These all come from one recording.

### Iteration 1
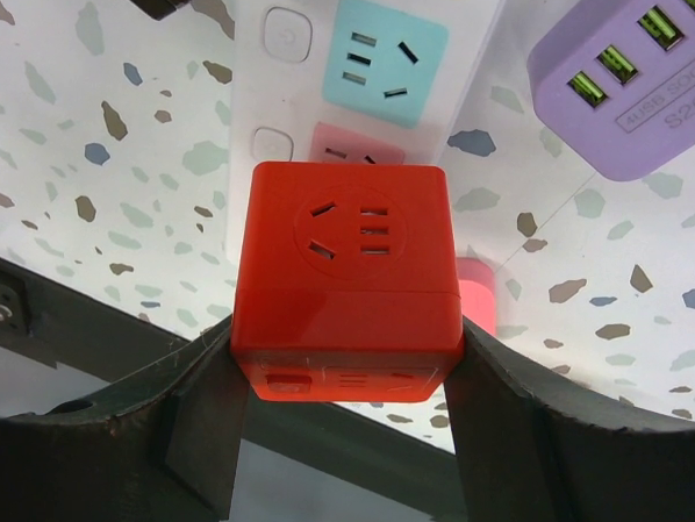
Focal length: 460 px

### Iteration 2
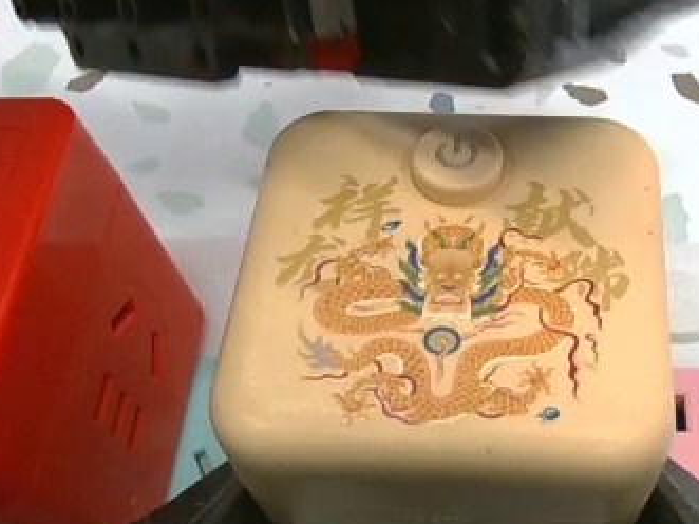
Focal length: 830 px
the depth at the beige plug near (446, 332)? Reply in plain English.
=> Seen from the camera, the beige plug near (446, 332) lies at a depth of 3.8 inches.
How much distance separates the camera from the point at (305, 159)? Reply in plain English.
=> The estimated depth of the point at (305, 159) from the camera is 4.5 inches.
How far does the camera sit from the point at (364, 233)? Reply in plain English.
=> From where the picture was taken, the point at (364, 233) is about 4.2 inches away.
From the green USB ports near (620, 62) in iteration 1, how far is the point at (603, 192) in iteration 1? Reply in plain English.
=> The actual distance between the green USB ports near (620, 62) in iteration 1 and the point at (603, 192) in iteration 1 is close to 2.8 inches.
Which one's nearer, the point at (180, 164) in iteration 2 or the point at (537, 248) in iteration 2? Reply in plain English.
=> Out of the point at (180, 164) in iteration 2 and the point at (537, 248) in iteration 2, closest to the camera is the point at (537, 248) in iteration 2.
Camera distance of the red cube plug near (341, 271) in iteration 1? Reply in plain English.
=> The camera depth at the red cube plug near (341, 271) in iteration 1 is 4.9 inches.
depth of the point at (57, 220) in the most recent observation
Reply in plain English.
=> Along the camera's viewing axis, the point at (57, 220) in the most recent observation is 4.7 inches out.
